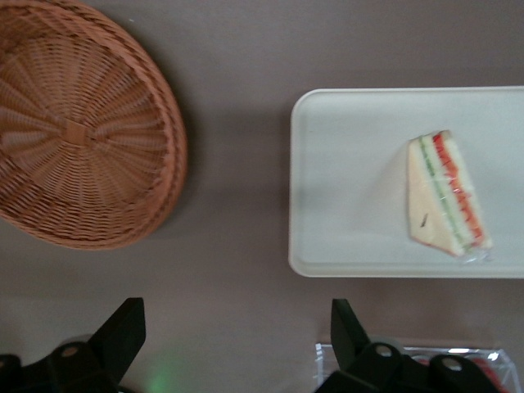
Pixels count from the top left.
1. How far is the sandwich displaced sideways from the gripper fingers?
Right: 21.3 cm.
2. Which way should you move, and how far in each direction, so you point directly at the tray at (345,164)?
Right: 11.8 cm; up: 5.6 cm.
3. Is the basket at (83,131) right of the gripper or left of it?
Left.
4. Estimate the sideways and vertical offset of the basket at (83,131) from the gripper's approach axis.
Left: 21.2 cm; up: 9.9 cm.
